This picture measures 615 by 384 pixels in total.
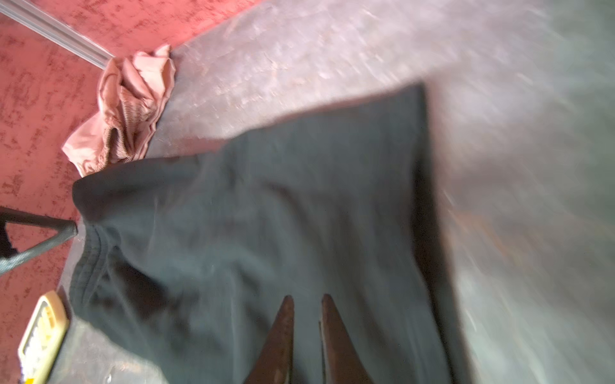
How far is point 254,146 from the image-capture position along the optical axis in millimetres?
212

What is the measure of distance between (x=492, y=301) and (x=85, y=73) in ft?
2.88

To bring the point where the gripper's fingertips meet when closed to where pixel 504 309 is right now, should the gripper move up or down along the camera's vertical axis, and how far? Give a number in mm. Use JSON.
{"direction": "down", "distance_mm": 18}

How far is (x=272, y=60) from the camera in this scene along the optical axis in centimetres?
29.2

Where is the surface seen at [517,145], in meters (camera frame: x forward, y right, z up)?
(0.143, 0.142, 0.025)

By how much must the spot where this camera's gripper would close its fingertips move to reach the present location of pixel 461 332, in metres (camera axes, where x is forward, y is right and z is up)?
(0.041, 0.100, -0.036)

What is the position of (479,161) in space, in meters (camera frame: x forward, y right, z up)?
(0.151, 0.123, 0.016)

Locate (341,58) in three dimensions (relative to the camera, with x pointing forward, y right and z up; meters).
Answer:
(0.232, 0.041, 0.129)

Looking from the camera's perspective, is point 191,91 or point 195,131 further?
point 191,91

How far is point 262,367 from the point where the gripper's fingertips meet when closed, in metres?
0.04

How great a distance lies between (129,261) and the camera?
246mm

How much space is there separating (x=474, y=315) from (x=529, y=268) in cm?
4.1

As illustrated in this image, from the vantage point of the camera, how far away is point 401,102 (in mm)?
177

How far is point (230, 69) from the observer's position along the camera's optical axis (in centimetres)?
33.8

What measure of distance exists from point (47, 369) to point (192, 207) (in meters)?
0.52

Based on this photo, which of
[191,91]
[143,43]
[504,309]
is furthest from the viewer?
[143,43]

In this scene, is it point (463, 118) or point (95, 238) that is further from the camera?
point (95, 238)

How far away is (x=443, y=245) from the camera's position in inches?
5.92

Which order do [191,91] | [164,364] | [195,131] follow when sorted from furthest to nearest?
[191,91]
[195,131]
[164,364]

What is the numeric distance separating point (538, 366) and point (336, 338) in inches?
5.31

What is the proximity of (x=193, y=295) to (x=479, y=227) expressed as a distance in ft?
0.77

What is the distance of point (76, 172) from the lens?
55.3cm

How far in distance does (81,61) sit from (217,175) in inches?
26.08

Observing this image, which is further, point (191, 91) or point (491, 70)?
point (191, 91)

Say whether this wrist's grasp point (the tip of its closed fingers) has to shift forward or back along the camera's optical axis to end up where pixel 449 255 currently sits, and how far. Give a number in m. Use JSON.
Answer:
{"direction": "forward", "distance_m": 0.053}

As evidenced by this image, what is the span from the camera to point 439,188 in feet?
0.52

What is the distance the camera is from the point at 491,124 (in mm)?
152
